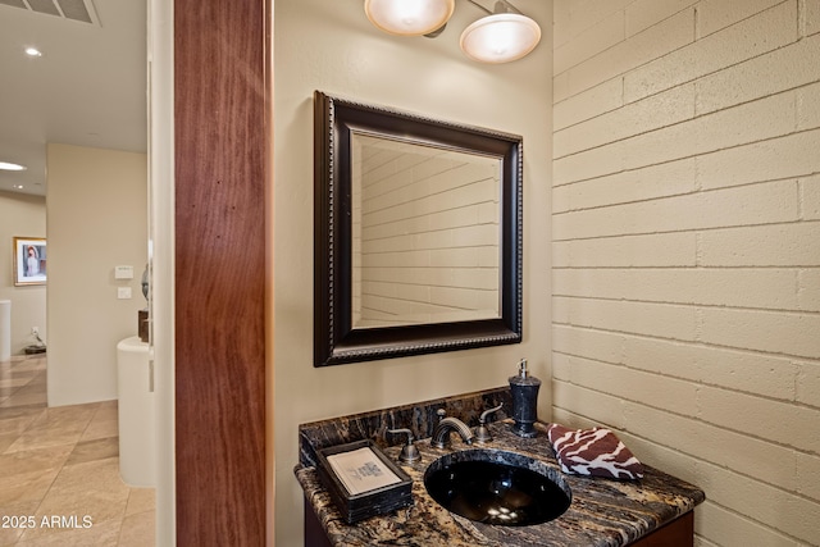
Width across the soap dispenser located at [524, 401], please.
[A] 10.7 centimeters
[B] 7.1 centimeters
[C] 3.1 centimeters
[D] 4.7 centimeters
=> B
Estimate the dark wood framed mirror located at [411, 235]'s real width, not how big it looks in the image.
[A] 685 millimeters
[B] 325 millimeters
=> A
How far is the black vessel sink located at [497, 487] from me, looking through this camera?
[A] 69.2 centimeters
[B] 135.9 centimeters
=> B
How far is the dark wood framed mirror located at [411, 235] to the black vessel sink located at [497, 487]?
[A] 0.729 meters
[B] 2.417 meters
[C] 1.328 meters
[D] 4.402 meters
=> A
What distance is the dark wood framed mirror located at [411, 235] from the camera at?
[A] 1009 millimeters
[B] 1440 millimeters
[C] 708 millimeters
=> B
